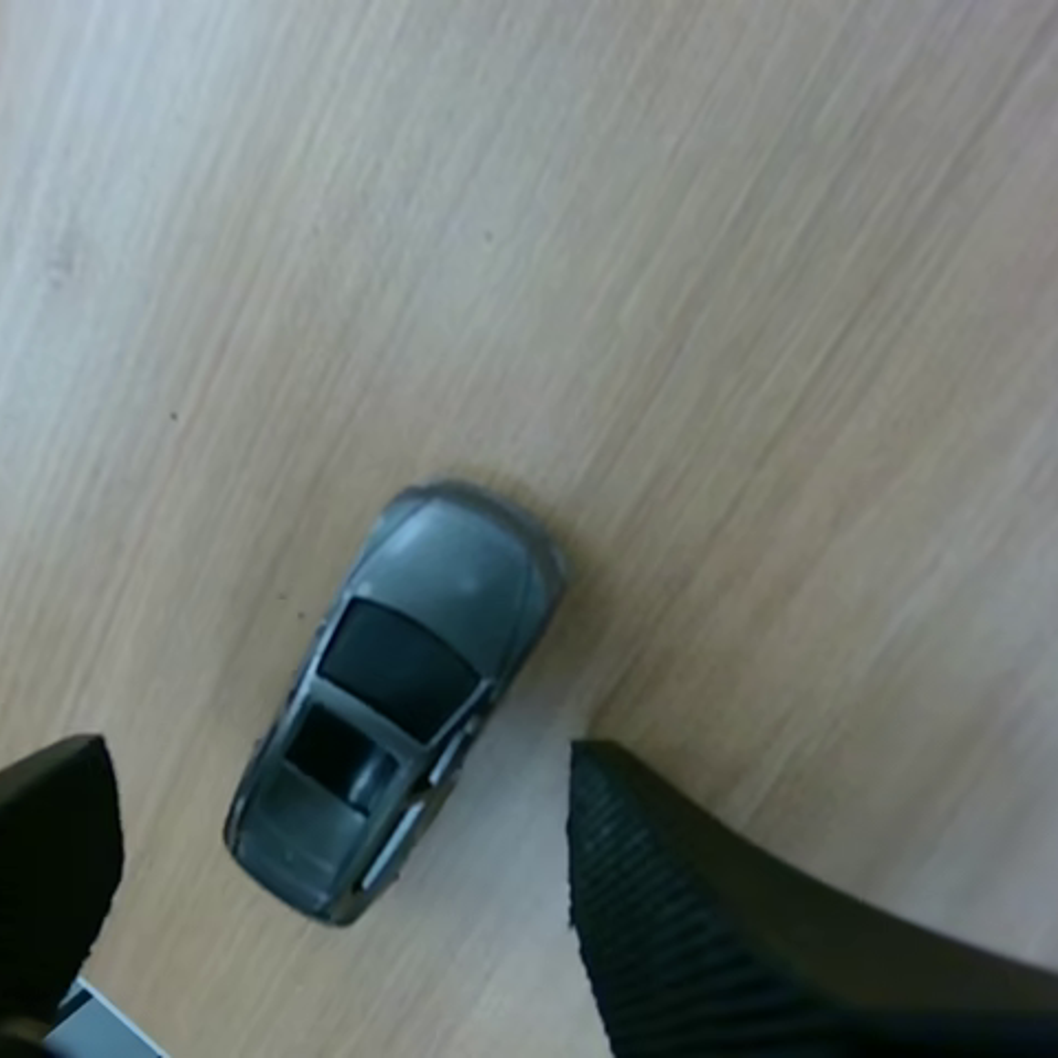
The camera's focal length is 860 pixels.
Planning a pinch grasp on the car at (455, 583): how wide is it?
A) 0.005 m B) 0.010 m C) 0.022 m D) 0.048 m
C

